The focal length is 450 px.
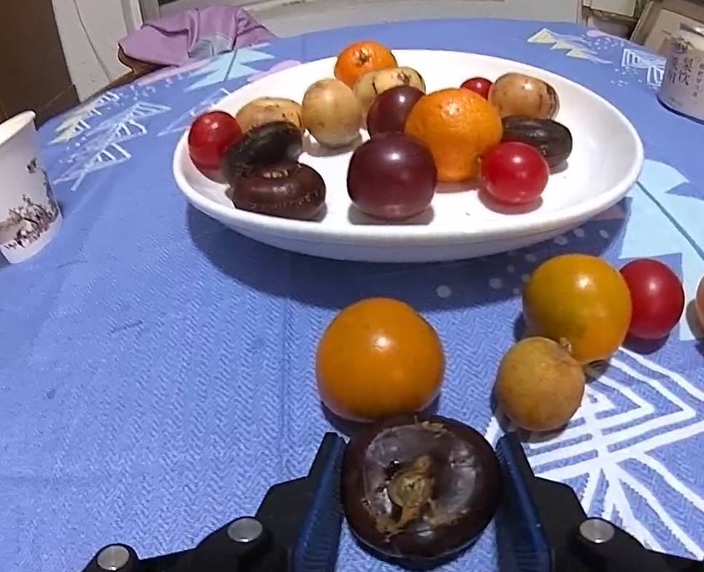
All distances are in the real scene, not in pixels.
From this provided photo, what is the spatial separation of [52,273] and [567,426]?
275 mm

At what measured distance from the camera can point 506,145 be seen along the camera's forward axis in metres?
0.191

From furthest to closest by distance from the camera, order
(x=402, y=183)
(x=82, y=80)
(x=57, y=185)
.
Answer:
(x=82, y=80)
(x=57, y=185)
(x=402, y=183)

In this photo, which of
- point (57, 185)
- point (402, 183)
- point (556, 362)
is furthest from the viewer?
point (57, 185)

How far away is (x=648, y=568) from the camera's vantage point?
52 millimetres

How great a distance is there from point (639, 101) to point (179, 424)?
446 millimetres

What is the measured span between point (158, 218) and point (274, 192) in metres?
0.101

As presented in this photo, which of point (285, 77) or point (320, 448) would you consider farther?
point (285, 77)

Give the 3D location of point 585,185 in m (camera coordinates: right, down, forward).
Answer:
(0.118, -0.055, 0.206)

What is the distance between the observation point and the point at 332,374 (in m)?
0.125

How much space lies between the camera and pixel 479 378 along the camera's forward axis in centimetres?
14.6

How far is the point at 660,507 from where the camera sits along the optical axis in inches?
3.91

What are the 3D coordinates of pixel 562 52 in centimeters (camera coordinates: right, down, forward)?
(24.0, -29.3, 44.8)

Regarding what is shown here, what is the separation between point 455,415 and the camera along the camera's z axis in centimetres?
13.6

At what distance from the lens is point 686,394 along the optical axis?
126 mm

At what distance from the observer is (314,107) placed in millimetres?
237

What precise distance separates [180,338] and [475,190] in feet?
0.498

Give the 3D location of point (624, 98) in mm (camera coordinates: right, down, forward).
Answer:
(250, -190, 345)

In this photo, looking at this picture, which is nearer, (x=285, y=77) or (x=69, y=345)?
(x=69, y=345)

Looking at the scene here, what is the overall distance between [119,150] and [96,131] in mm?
104

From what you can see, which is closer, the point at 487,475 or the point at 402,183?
the point at 487,475

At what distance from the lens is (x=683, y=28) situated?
0.919ft

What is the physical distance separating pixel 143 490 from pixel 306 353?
0.077 m
